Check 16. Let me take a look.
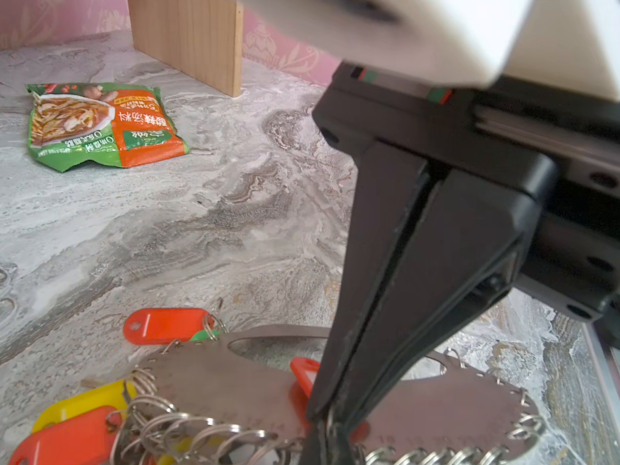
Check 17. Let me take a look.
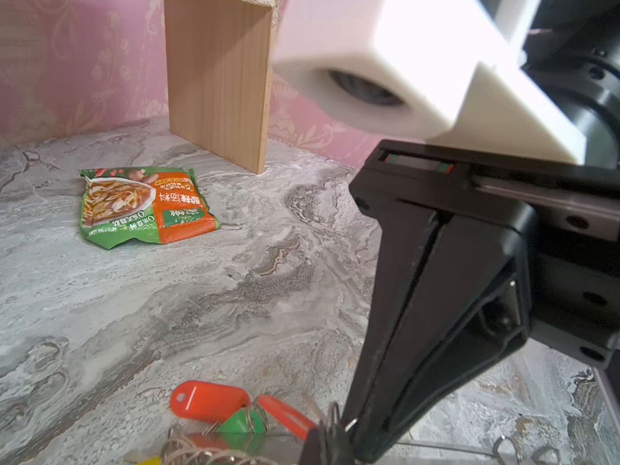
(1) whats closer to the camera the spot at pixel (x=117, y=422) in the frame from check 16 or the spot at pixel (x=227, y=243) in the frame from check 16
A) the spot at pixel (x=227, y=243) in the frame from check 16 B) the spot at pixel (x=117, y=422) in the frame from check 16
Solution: B) the spot at pixel (x=117, y=422) in the frame from check 16
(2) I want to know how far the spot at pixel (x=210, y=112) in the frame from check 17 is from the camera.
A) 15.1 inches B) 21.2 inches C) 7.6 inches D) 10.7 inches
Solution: B) 21.2 inches
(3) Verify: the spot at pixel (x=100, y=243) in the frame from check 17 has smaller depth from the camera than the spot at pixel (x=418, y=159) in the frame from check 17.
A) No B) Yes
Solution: A) No
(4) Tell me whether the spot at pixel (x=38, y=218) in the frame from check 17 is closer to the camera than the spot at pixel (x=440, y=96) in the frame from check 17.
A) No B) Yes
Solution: A) No
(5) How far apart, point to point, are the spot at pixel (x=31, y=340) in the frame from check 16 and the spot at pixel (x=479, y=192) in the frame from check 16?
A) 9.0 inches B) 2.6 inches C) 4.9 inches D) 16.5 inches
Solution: A) 9.0 inches
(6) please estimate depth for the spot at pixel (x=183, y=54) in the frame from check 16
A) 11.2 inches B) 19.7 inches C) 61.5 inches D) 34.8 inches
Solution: B) 19.7 inches
